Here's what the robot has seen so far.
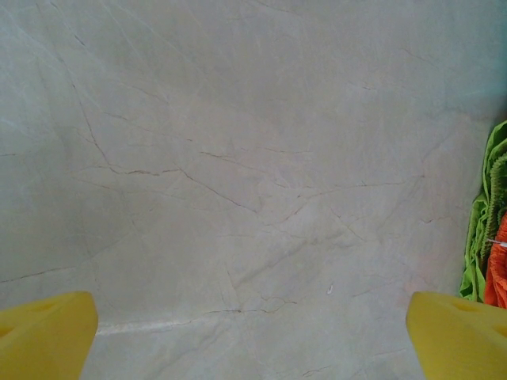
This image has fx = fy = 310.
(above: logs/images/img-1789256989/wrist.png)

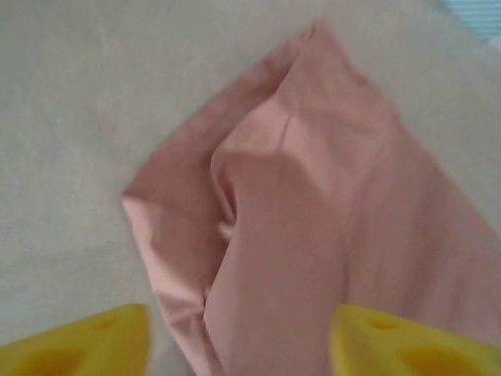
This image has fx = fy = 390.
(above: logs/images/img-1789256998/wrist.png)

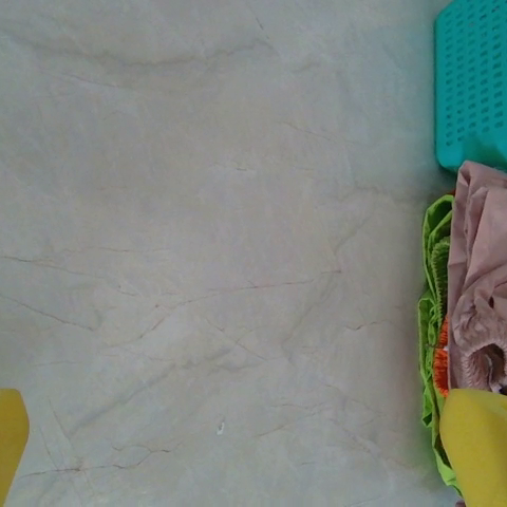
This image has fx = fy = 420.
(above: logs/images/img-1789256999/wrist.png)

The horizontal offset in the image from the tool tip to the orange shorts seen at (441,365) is 7.9 inches right.
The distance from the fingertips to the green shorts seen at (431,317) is 15.4 inches.
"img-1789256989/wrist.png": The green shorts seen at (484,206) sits 16.8 inches from the gripper's fingertips.
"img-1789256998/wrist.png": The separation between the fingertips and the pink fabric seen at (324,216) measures 10.6 inches.
